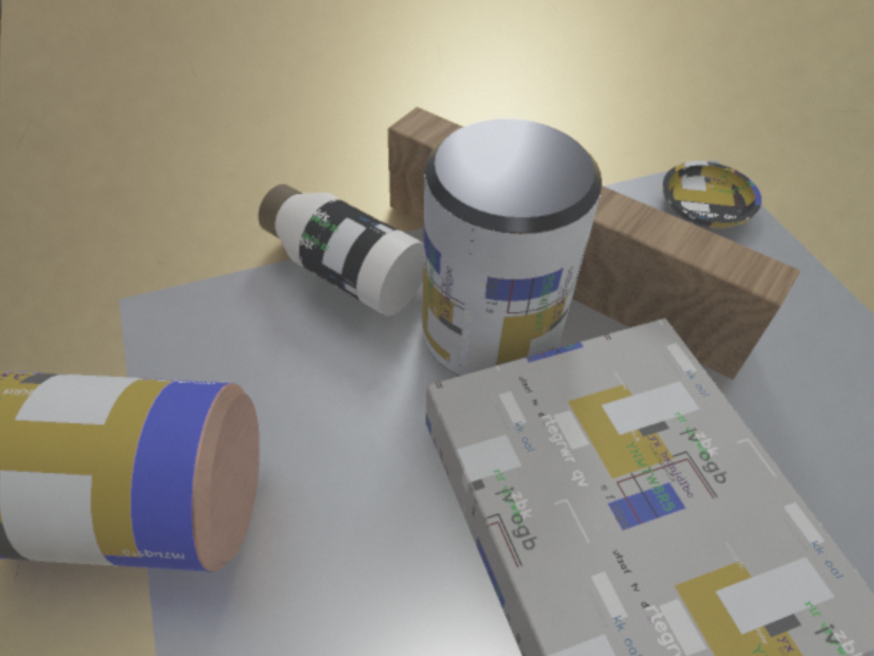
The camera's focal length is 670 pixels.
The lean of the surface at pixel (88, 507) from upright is 42°.
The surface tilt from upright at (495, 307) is 0°.
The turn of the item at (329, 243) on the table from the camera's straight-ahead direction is 56°.
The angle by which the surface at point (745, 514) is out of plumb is 90°.
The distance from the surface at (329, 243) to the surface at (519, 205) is 125 mm.
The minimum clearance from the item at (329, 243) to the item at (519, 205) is 11 mm.
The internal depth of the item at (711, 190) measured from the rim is 8 mm.
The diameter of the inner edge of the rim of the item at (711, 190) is 53 mm.
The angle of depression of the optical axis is 50°.
